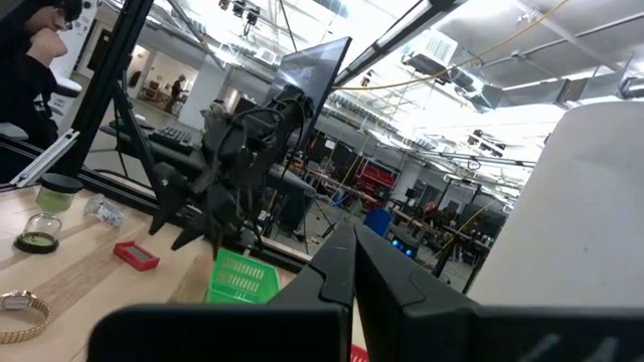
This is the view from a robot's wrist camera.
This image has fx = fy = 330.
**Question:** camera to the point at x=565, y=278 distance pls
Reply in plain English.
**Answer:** In this image, the depth of the point at x=565, y=278 is roughly 234mm.

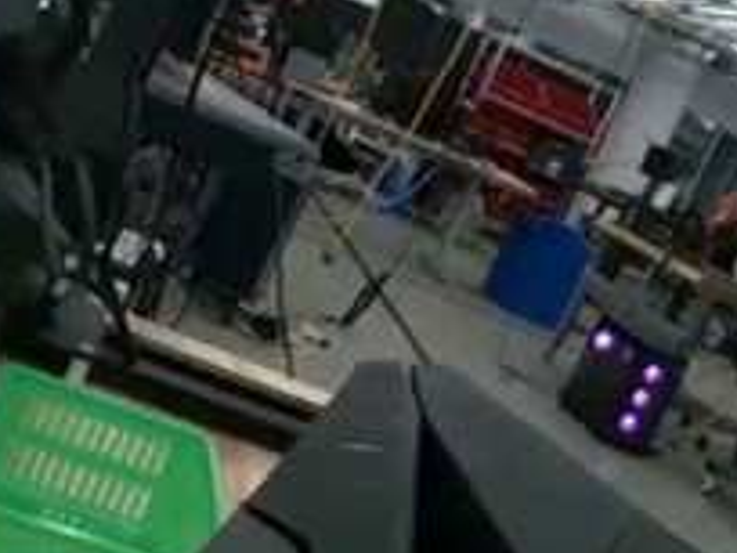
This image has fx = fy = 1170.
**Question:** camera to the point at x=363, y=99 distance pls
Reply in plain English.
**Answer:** In this image, the depth of the point at x=363, y=99 is roughly 4623mm.

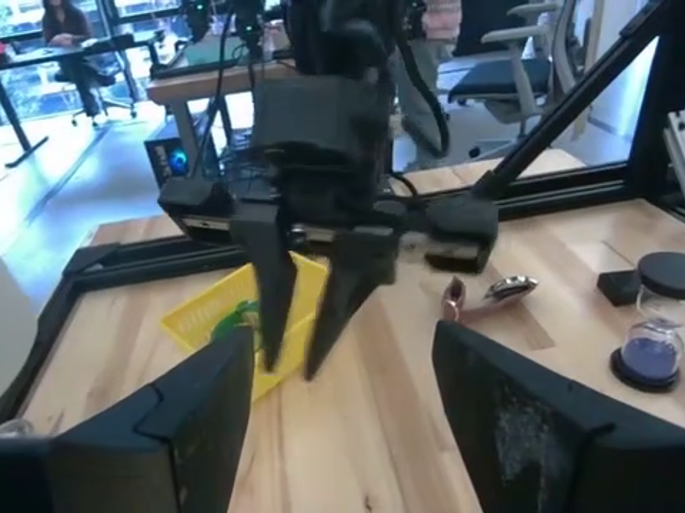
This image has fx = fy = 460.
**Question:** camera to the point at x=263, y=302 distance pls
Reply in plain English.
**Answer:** In this image, the depth of the point at x=263, y=302 is roughly 237mm.

